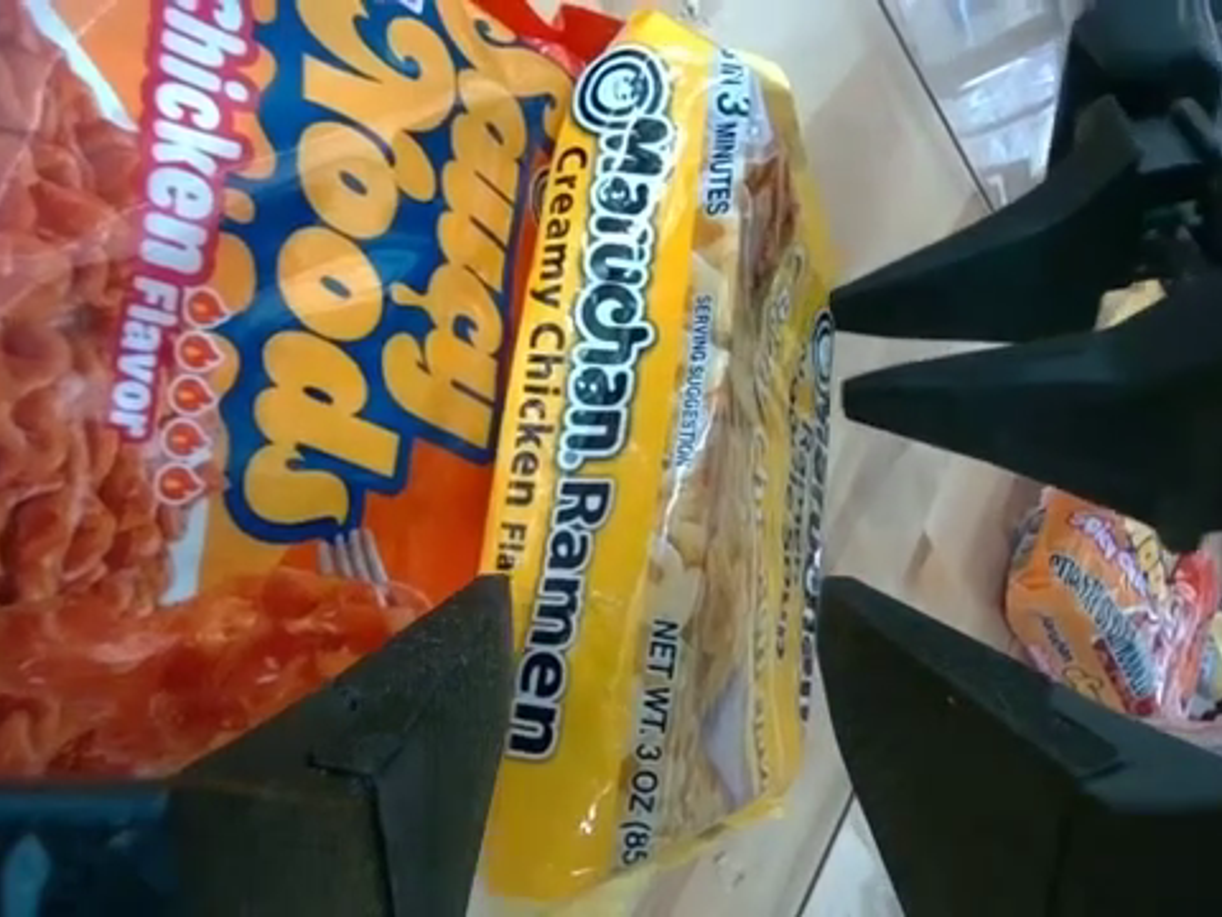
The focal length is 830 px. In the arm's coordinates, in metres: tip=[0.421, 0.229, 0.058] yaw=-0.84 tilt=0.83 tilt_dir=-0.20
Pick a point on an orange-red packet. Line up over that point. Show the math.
Orange-red packet: pixel (75, 383)
Where the gripper would land: (669, 610)
Gap right in the image: about -0.067 m
Gap up in the image: about 0.025 m
Image right, in the arm's axes = (cos(yaw), sin(yaw)) = (cos(-0.84), sin(-0.84)) = (0.667, -0.745)
Image up, in the arm's axes = (-sin(yaw), cos(yaw)) = (0.745, 0.667)
Move = gap right * image right + gap up * image up = -0.067 * (0.667, -0.745) + 0.025 * (0.745, 0.667) = (-0.026, 0.067) m
Target = tip + move = (0.421, 0.229) + (-0.026, 0.067) = (0.395, 0.296) m
Distance to move = sqrt((-0.026)^2 + 0.067^2) = 0.072 m
Already lined up (within 0.02 m)? 0.072 >= 0.02, so no
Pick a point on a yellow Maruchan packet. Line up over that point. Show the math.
Yellow Maruchan packet: pixel (660, 459)
Where the gripper would land: (669, 610)
Gap right in the image: about 0.001 m
Gap up in the image: about 0.021 m
Image right, in the arm's axes = (cos(yaw), sin(yaw)) = (cos(-0.84), sin(-0.84)) = (0.667, -0.745)
Image up, in the arm's axes = (-sin(yaw), cos(yaw)) = (0.745, 0.667)
Move = gap right * image right + gap up * image up = 0.001 * (0.667, -0.745) + 0.021 * (0.745, 0.667) = (0.016, 0.013) m
Target = tip + move = (0.421, 0.229) + (0.016, 0.013) = (0.437, 0.242) m
Distance to move = sqrt(0.016^2 + 0.013^2) = 0.021 m
Already lined up (within 0.02 m)? 0.021 >= 0.02, so no
